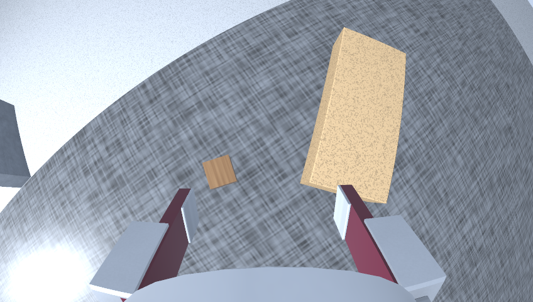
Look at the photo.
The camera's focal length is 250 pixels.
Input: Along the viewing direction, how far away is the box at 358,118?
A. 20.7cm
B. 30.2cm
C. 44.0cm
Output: A.
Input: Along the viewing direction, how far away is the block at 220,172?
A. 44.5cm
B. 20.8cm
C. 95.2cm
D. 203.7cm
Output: B.
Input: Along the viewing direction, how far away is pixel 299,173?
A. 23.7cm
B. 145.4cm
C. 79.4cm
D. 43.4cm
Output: A.
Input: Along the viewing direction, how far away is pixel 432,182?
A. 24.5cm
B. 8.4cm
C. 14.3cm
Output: A.
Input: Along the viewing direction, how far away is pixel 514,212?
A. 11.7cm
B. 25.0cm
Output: B.
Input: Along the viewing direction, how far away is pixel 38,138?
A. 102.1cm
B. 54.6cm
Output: A.
